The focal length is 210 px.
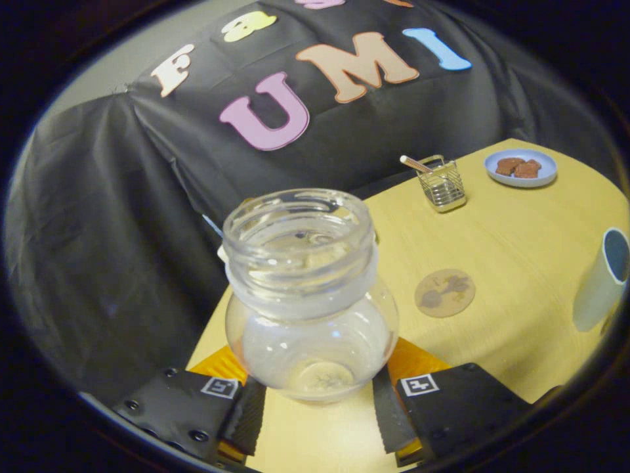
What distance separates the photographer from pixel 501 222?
25.7cm

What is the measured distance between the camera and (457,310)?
0.198 meters

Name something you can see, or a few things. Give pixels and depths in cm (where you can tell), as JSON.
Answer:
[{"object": "clear glass bottle", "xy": [309, 295]}, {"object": "desk", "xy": [520, 262]}, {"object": "bare coaster", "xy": [445, 293], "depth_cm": 22.7}, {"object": "cup", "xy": [603, 278]}]

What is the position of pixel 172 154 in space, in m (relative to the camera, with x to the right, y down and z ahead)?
(-0.575, -0.381, 0.664)

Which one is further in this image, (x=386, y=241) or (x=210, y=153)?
(x=210, y=153)

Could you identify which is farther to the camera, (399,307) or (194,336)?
(194,336)

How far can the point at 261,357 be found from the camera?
0.075 meters

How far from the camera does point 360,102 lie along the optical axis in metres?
0.545

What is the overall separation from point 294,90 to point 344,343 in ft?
2.473

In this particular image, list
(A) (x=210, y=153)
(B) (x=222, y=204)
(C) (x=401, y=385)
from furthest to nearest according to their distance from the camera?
1. (B) (x=222, y=204)
2. (A) (x=210, y=153)
3. (C) (x=401, y=385)

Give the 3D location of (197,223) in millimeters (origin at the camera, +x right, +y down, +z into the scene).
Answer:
(-437, -58, 715)

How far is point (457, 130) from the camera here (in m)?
0.543

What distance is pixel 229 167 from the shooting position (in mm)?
692

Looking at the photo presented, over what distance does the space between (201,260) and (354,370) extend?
0.753 metres

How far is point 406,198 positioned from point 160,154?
2.990ft

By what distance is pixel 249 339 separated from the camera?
3.09 inches

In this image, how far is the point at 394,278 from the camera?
0.293 metres

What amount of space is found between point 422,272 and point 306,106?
0.638 m
